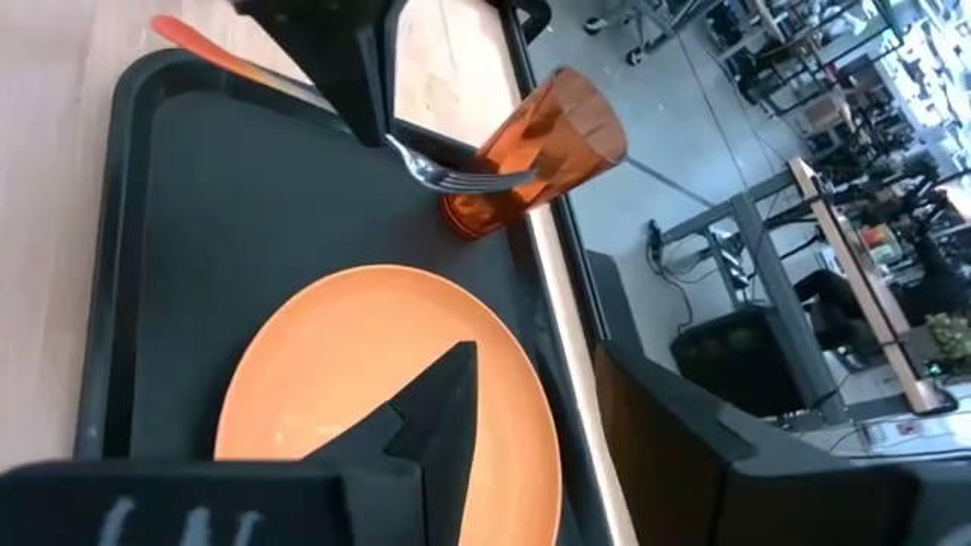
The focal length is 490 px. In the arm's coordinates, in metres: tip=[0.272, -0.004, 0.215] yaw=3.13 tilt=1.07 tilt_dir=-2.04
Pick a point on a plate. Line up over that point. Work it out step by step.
Plate: at (358, 332)
Where the gripper would land: (243, 485)
Error right in the image ≈ 0.050 m
Error up in the image ≈ 0.102 m
Image right, in the arm's axes = (cos(yaw), sin(yaw)) = (cos(3.13), sin(3.13)) = (-1.000, 0.012)
Image up, in the arm's axes = (-sin(yaw), cos(yaw)) = (-0.012, -1.000)
Move = error right · image right + error up · image up = 0.050 · (-1.000, 0.012) + 0.102 · (-0.012, -1.000) = (-0.051, -0.101) m
Target = tip + move = (0.272, -0.004) + (-0.051, -0.101) = (0.221, -0.105) m
Length of the move = √((-0.051)² + (-0.101)²) = 0.113 m
Already lined up (within 0.02 m)? 0.113 ≥ 0.02, so no
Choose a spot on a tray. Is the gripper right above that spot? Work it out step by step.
Tray: at (254, 203)
Where the gripper would land: (243, 485)
Error right in the image ≈ -0.036 m (as if seen from straight overhead; perspective puts the point's pixel right of the landing spot)
Error up in the image ≈ 0.175 m
Image right, in the arm's axes = (cos(yaw), sin(yaw)) = (cos(3.13), sin(3.13)) = (-1.000, 0.012)
Image up, in the arm's axes = (-sin(yaw), cos(yaw)) = (-0.012, -1.000)
Move = error right · image right + error up · image up = -0.036 · (-1.000, 0.012) + 0.175 · (-0.012, -1.000) = (0.034, -0.175) m
Target = tip + move = (0.272, -0.004) + (0.034, -0.175) = (0.306, -0.179) m
Length of the move = √(0.034² + (-0.175)²) = 0.178 m
Lined up (within 0.02 m)? 0.178 ≥ 0.02, so no
